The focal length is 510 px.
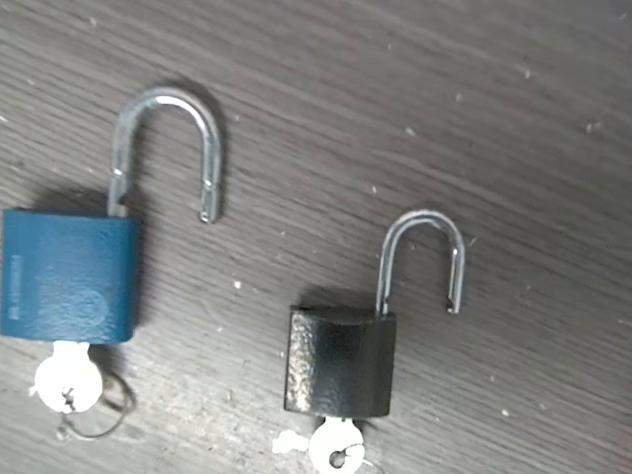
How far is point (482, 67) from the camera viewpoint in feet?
0.486

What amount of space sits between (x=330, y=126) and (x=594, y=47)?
8.2 centimetres

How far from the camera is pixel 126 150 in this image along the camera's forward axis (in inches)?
5.81

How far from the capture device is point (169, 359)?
0.161m

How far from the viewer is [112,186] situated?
0.149m

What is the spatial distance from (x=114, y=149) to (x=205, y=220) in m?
0.032

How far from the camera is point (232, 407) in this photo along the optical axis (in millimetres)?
162

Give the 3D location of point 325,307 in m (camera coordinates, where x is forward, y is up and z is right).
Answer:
(0.153, -0.020, 0.003)

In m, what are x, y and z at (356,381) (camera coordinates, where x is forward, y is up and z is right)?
(0.146, -0.039, 0.012)

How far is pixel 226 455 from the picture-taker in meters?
0.163

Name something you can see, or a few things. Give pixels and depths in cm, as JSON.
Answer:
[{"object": "small silver key", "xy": [337, 456], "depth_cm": 15.8}, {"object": "black metal padlock", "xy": [341, 364], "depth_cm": 14.6}]

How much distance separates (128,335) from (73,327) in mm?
15

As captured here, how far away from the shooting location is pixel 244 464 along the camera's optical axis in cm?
16.4

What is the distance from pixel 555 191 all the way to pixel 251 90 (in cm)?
9.7

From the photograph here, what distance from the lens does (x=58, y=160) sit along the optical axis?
0.514 feet
